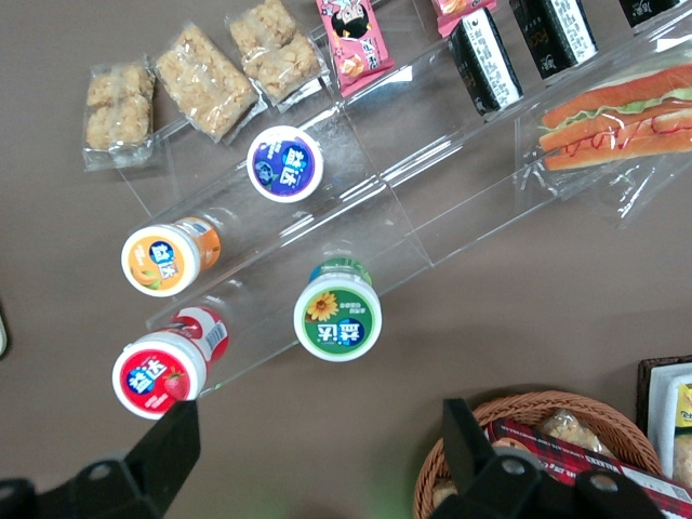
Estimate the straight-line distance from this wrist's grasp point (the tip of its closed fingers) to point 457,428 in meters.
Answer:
0.056

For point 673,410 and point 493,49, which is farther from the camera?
point 673,410

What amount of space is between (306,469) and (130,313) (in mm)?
296

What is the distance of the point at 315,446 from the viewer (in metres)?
0.529

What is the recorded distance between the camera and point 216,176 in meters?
0.466

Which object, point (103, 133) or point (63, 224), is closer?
point (103, 133)

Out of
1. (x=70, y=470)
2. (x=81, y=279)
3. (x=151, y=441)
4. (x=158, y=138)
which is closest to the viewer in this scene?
(x=151, y=441)

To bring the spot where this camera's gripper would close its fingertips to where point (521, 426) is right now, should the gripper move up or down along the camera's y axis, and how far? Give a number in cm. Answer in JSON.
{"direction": "down", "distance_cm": 13.5}

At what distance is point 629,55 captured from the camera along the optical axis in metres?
0.297

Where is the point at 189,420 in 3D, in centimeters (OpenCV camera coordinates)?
(-5.1, 5.1, 13.2)

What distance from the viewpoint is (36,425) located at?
0.520 meters

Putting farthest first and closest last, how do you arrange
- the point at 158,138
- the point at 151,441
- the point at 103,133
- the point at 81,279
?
the point at 81,279, the point at 158,138, the point at 103,133, the point at 151,441

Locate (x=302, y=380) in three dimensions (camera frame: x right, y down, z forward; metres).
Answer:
(-0.060, 0.148, 0.513)

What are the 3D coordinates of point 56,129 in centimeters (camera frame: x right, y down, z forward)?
(-32.5, -14.5, 45.6)

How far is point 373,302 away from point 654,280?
42.5cm

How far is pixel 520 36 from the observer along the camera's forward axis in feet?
1.292

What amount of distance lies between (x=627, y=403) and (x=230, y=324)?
50.2 centimetres

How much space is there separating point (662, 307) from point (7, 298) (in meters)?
0.788

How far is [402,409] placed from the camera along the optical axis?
1.713ft

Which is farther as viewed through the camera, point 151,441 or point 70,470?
point 70,470

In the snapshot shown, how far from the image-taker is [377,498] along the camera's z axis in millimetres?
545

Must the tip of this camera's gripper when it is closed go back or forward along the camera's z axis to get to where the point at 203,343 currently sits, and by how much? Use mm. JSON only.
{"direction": "forward", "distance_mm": 138}

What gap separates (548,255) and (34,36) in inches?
24.30

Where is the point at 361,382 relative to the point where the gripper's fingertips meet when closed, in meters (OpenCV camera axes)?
(0.023, 0.098, 0.360)

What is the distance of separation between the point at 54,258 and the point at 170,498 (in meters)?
0.474

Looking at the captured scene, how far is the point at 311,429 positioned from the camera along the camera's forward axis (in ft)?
1.723

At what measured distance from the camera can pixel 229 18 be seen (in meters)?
0.433
